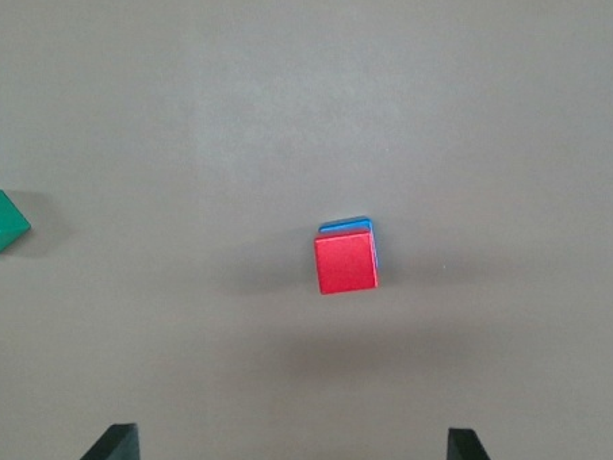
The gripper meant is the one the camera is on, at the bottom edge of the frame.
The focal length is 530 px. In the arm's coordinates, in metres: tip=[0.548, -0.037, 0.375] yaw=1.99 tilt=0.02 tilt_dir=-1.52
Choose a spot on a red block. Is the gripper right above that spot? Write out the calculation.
Red block: at (345, 261)
Going straight down, the gripper lands at: (322, 281)
Error right in the image ≈ 0.020 m
Error up in the image ≈ 0.017 m
Image right, in the arm's axes = (cos(yaw), sin(yaw)) = (cos(1.99), sin(1.99)) = (-0.407, 0.913)
Image up, in the arm's axes = (-sin(yaw), cos(yaw)) = (-0.913, -0.407)
Move = error right * image right + error up * image up = 0.020 * (-0.407, 0.913) + 0.017 * (-0.913, -0.407) = (-0.024, 0.011) m
Target = tip + move = (0.548, -0.037) + (-0.024, 0.011) = (0.524, -0.026) m
Length of the move = sqrt((-0.024)^2 + 0.011^2) = 0.026 m
Lined up (within 0.02 m)? 0.026 >= 0.02, so no
